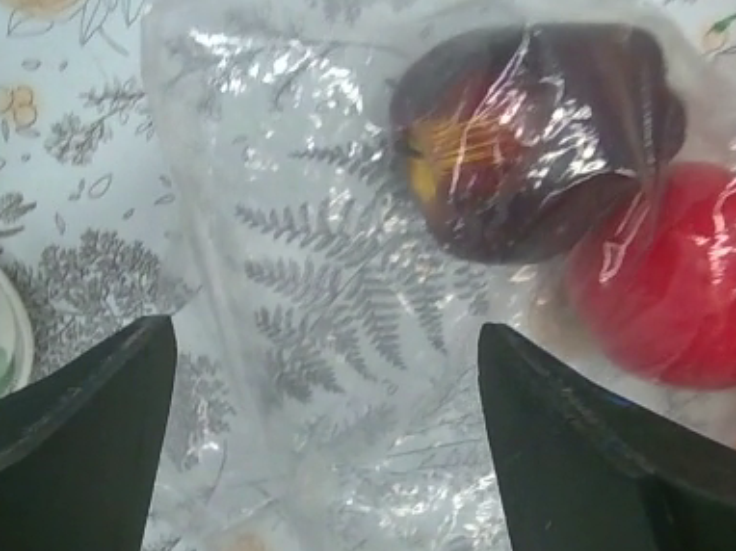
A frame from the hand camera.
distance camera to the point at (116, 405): 113 millimeters
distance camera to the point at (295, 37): 259 millimeters
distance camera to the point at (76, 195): 269 millimeters
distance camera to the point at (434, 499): 328 millimeters
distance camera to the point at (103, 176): 268 millimeters
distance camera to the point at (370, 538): 331 millimeters
